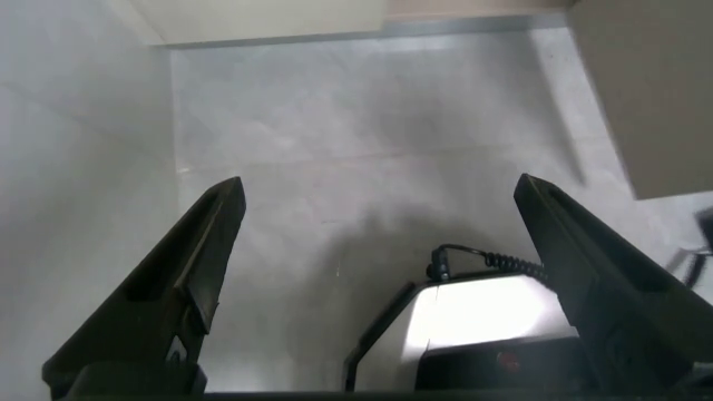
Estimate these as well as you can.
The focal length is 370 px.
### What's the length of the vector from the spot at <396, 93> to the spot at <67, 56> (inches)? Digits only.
22.5

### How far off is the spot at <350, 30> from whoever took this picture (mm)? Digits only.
690

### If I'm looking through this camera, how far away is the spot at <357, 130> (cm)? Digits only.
78.6

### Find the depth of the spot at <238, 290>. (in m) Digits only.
0.731

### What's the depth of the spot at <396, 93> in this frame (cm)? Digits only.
80.3

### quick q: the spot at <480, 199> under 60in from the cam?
Yes.

